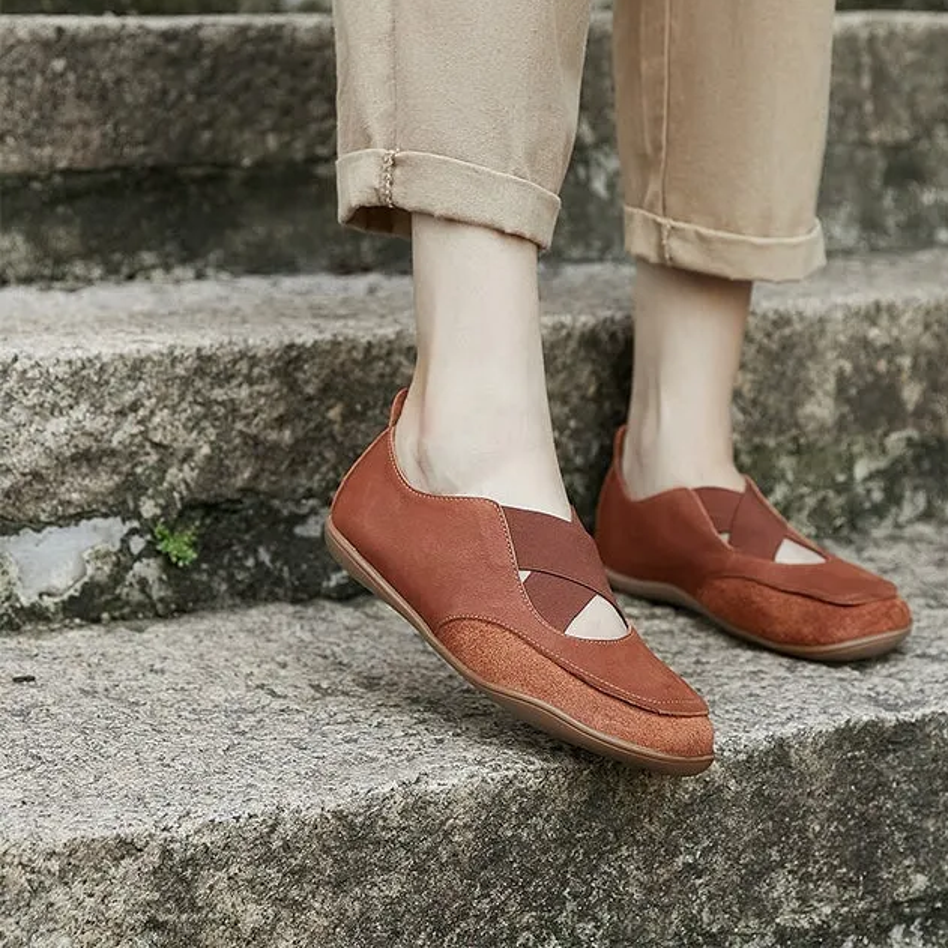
**Report the depth value at the tan shoe sole near (511, 697). Use feet. No need to be exact.**
4ft

**what is distance of the cuffed trouser hem near (439, 194) to the camera
Use feet. No need to be exact.**
4ft

**i need the depth for the brown leather shoe near (513, 613)
Use feet. No need to be exact.**
4ft

**Between the spot at (840, 341) and the spot at (14, 564), which is at greater depth?**
The spot at (840, 341)

**Determine whether the spot at (454, 53) is located at a distance greater than 2ft from the camera. Return a boolean.**
True

**Given 6ft, is the spot at (475, 283) nearer the camera than that? Return a boolean.**
True

